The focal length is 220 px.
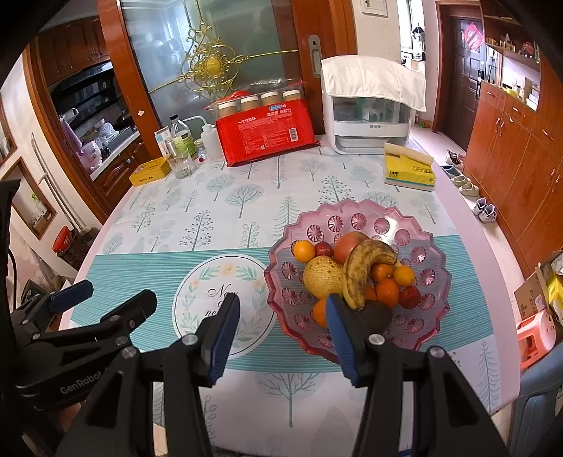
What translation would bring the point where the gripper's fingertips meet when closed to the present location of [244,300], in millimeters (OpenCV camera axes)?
(-66, 64, 225)

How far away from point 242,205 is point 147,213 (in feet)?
1.066

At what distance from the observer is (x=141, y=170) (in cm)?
70.2

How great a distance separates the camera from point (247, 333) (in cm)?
31.6

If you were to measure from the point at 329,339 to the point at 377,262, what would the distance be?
14.2 cm

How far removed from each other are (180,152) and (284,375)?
2.566ft

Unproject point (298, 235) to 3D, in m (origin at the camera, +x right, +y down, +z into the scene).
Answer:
(0.028, -0.011, 0.355)

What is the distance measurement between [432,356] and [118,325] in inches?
6.10

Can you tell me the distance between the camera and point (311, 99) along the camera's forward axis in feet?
2.007

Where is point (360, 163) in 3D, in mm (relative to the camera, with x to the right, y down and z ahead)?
(226, -227, 561)

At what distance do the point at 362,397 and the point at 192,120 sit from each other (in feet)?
2.945

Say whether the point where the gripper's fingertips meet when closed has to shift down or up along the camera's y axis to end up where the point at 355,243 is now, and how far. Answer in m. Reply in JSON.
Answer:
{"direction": "up", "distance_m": 0.034}

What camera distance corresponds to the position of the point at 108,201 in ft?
3.969

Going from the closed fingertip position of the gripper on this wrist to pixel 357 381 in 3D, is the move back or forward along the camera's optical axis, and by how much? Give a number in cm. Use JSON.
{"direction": "back", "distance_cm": 6.6}

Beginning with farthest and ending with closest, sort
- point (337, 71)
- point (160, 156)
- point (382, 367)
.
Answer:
point (160, 156) > point (337, 71) > point (382, 367)

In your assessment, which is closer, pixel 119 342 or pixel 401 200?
pixel 119 342

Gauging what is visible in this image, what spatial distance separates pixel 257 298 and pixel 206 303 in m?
0.095

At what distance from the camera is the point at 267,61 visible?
55.0 cm

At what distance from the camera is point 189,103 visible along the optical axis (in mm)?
657

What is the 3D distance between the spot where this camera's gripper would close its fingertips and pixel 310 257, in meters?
0.199

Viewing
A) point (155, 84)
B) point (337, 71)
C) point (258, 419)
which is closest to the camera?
point (258, 419)

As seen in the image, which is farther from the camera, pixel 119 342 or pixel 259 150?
pixel 259 150

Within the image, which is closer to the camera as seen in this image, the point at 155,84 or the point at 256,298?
the point at 256,298

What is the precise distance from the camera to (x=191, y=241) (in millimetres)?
462

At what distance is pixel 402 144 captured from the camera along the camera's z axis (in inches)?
21.10

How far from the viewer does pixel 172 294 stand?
14.99 inches

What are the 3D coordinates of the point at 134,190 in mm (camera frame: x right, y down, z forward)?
(-597, -209, 702)
